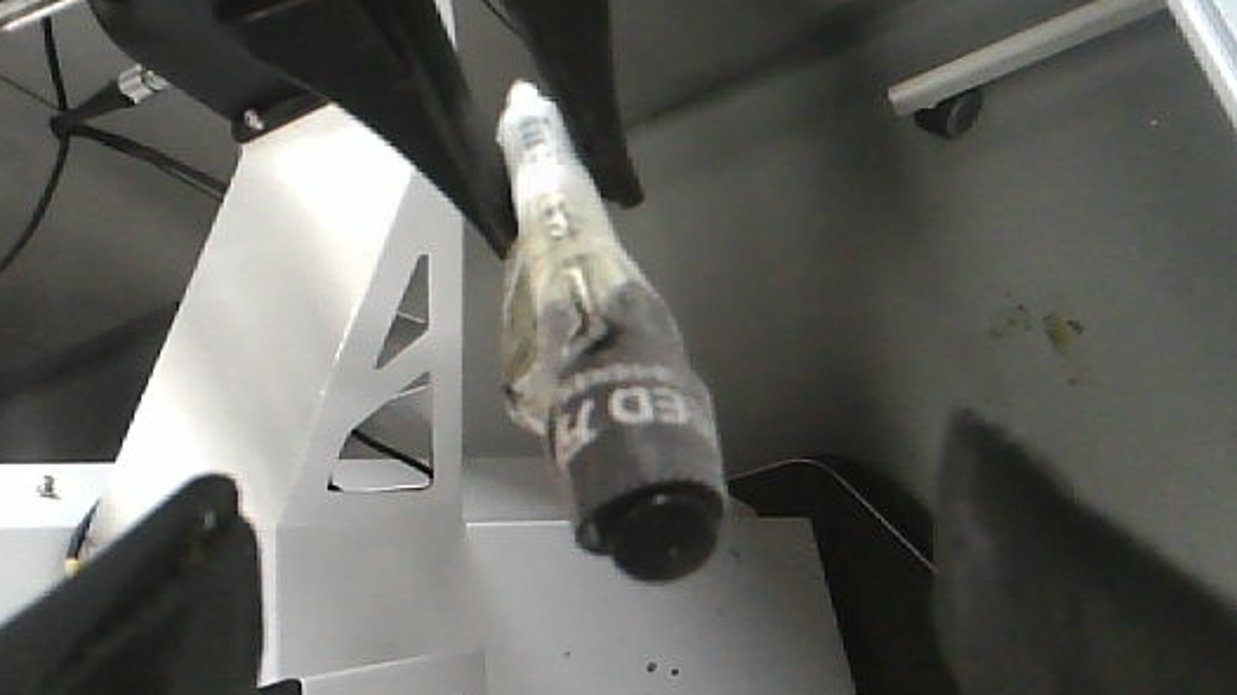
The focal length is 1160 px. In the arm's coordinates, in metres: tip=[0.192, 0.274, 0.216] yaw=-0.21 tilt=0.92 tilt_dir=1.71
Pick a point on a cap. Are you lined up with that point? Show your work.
Cap: pixel (653, 531)
Where the gripper would land if it went straight down: (653, 570)
Offset right in the picture ≈ 0.000 m
Offset up in the picture ≈ 0.004 m
Picture right, in the arm's axes = (cos(yaw), sin(yaw)) = (cos(-0.21), sin(-0.21)) = (0.978, -0.208)
Picture up, in the arm's axes = (-sin(yaw), cos(yaw)) = (0.208, 0.978)
Move = offset right × picture right + offset up × picture up = 0.000 × (0.978, -0.208) + 0.004 × (0.208, 0.978) = (0.001, 0.004) m
New position = tip + move = (0.192, 0.274) + (0.001, 0.004) = (0.193, 0.278) m
Distance to move = √(0.001² + 0.004²) = 0.004 m
Lined up (within 0.02 m)? 0.004 < 0.02, so yes
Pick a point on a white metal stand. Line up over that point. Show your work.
White metal stand: pixel (380, 378)
Where the gripper would land if it went straight down: (653, 570)
Offset right in the picture ≈ -0.246 m
Offset up in the picture ≈ 0.159 m
Picture right, in the arm's axes = (cos(yaw), sin(yaw)) = (cos(-0.21), sin(-0.21)) = (0.978, -0.208)
Picture up, in the arm's axes = (-sin(yaw), cos(yaw)) = (0.208, 0.978)
Move = offset right × picture right + offset up × picture up = -0.246 × (0.978, -0.208) + 0.159 × (0.208, 0.978) = (-0.208, 0.207) m
New position = tip + move = (0.192, 0.274) + (-0.208, 0.207) = (-0.016, 0.481) m
Distance to move = √((-0.208)² + 0.207²) = 0.293 m
Lined up to begin with (within 0.02 m)? 0.293 ≥ 0.02, so no
